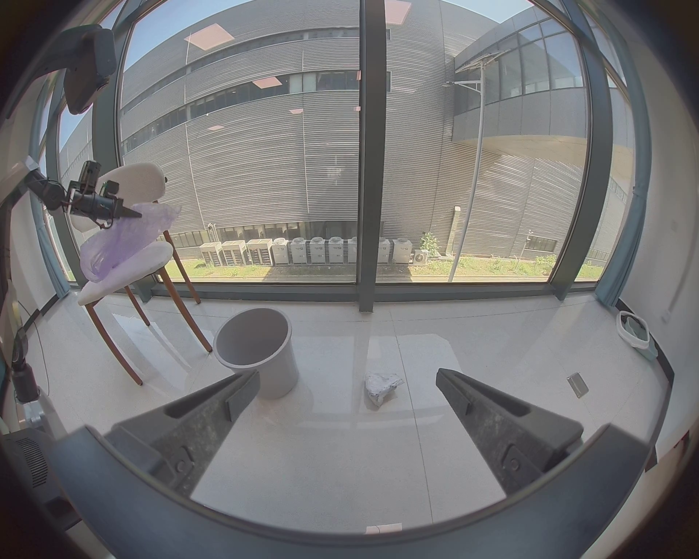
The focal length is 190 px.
What is the depth value of point 361,304? Answer in cm. No need to be exact. Don't use digits. Eighty-seven centimetres
What's the distance from my viewpoint to point 311,397? Answer in cm. No need to be exact. Don't use digits. Fifty-five centimetres
What's the depth of point 352,188 in this frame? Answer in cm. No need to be exact. Don't use digits. Seventy-five centimetres
